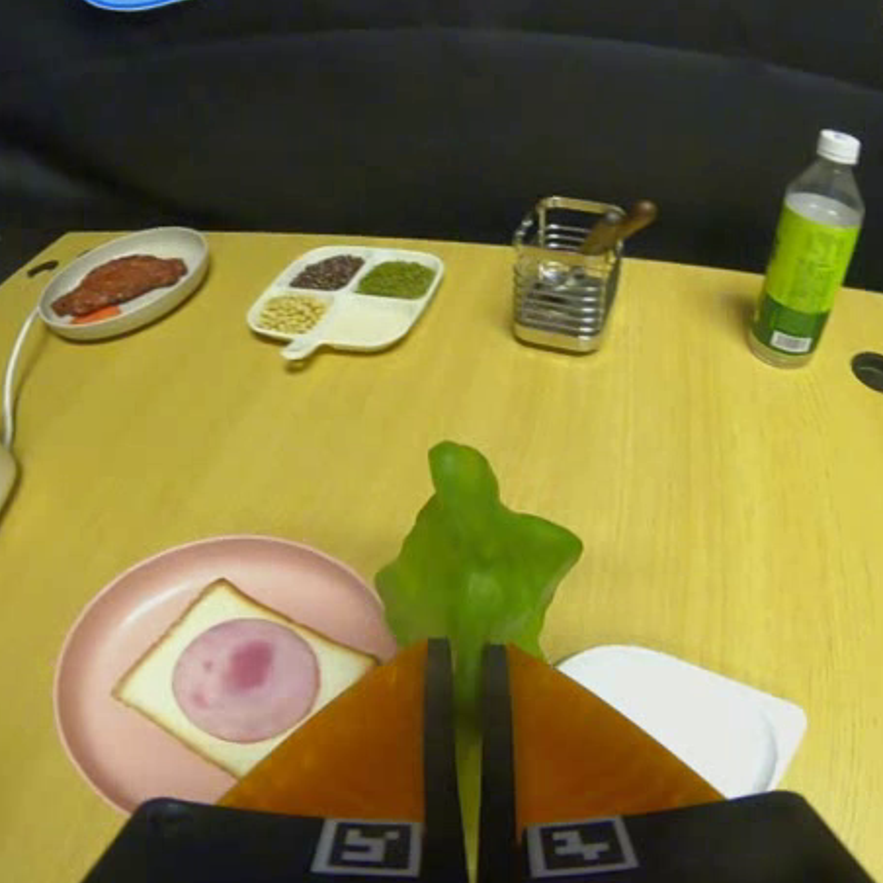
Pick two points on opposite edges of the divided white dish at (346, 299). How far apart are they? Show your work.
True span ≈ 17.1 cm
Edge pixels: (249, 311), (435, 289)
Apparent span = sqrt((435 - 249)^2 + (311 - 289)^2) = 187 px
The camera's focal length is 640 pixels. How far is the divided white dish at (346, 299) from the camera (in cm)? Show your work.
Distance = focal length * true span / apparent span = 640 * 17.1 / 187 = 58.5 cm
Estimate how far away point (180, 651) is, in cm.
27.5
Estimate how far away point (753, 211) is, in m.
0.620
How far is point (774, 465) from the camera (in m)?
0.398
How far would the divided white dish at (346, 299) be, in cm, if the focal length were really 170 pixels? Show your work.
Distance = focal length * true span / apparent span = 170 * 17.1 / 187 = 15.5 cm
